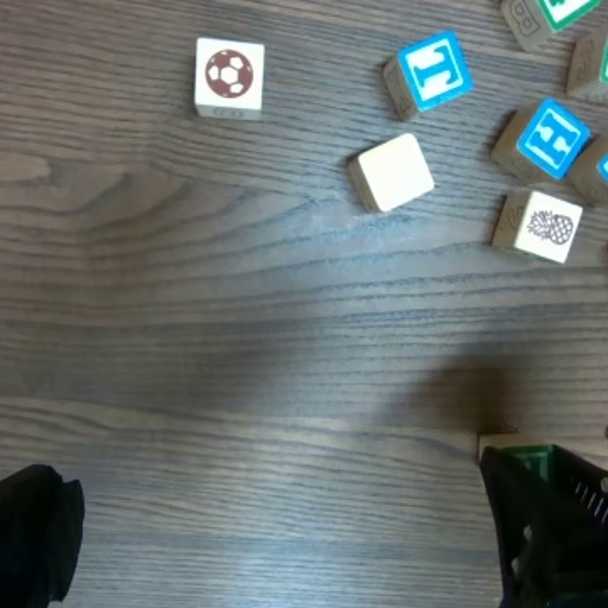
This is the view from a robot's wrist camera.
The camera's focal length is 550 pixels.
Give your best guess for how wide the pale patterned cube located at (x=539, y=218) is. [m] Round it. 0.04
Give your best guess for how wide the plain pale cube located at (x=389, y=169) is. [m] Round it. 0.03
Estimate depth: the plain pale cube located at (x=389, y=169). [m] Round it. 0.26
